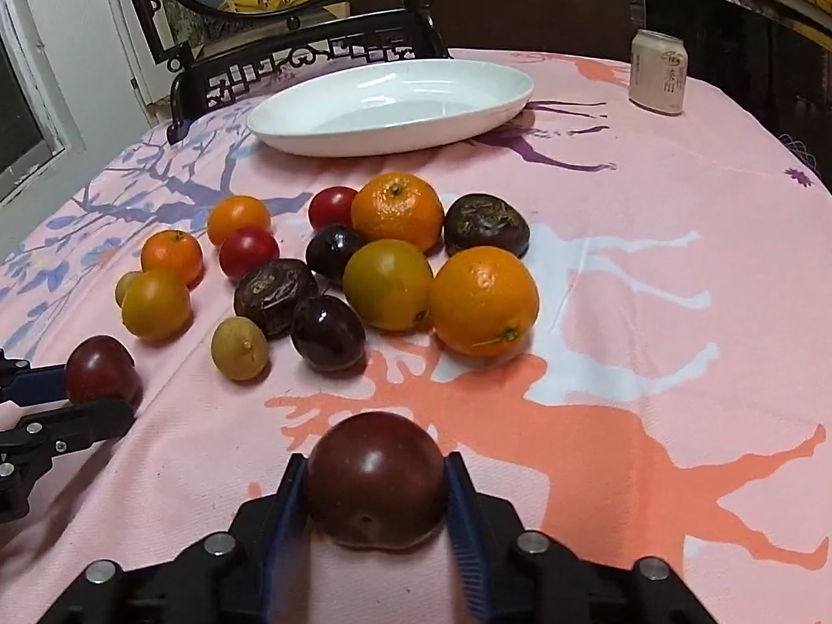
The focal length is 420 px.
Judging by the image, how wide do you think the large orange seen at (x=483, y=297) is? (in cm) No need to be exact.
Answer: 4cm
need distance the can seen at (x=659, y=59) to the white oval plate seen at (x=389, y=108)
(in cm) No need to be exact.
Answer: 29cm
